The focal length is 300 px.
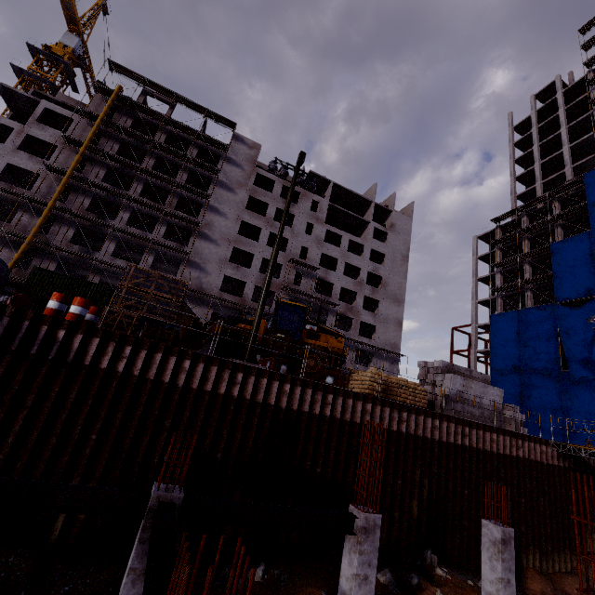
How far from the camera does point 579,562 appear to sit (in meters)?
3.83

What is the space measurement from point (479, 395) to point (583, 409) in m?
22.9

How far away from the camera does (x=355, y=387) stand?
51.8ft

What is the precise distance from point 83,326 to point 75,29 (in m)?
64.6

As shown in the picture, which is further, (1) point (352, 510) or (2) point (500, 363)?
(2) point (500, 363)

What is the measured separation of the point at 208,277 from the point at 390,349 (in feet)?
89.7

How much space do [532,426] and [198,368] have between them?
39.1m

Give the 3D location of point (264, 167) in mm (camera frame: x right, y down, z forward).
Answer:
(-5266, -20693, 47469)

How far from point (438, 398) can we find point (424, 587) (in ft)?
28.9

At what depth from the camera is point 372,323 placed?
43.4 m

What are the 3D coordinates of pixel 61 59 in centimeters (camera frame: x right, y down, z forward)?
(-3523, -3564, 4447)

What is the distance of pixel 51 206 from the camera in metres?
29.1

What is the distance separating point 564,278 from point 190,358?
42.8 m

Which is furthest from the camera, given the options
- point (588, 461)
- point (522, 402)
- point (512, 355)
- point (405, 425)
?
point (512, 355)

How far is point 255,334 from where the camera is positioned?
12.8 metres

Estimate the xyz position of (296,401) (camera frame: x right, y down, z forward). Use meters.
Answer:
(-0.06, 4.19, 12.02)

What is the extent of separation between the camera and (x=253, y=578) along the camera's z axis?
6.68ft

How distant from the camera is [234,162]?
40.8 metres

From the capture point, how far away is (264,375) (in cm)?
1181

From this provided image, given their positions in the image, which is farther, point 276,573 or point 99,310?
point 99,310

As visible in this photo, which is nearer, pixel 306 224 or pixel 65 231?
pixel 65 231

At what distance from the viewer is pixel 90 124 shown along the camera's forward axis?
34.7m

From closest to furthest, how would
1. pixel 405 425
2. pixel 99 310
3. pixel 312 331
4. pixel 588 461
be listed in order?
pixel 99 310
pixel 405 425
pixel 312 331
pixel 588 461
